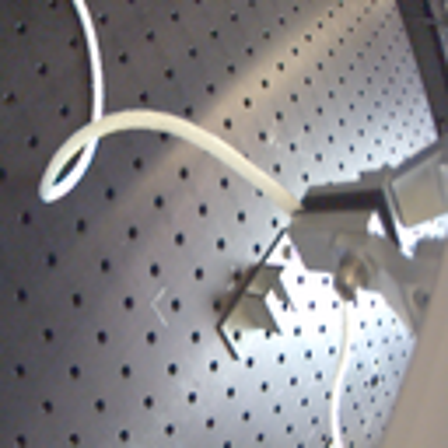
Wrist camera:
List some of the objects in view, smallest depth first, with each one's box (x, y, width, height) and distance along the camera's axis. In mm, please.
- white cable: [46, 0, 59, 203]; 212 mm
- metal bracket: [217, 234, 77, 123]; 280 mm

